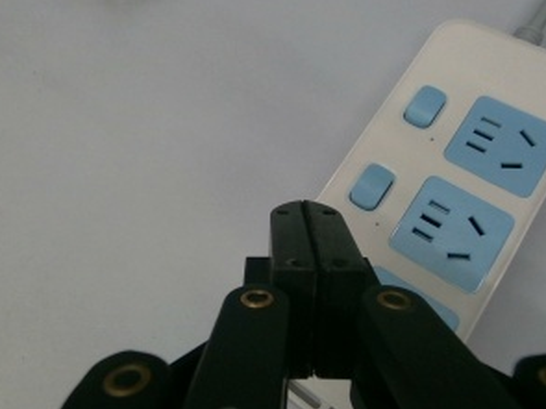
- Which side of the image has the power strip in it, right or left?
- Right
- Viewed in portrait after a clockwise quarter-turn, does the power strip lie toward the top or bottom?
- Bottom
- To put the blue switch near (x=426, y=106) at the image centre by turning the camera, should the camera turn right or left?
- Right
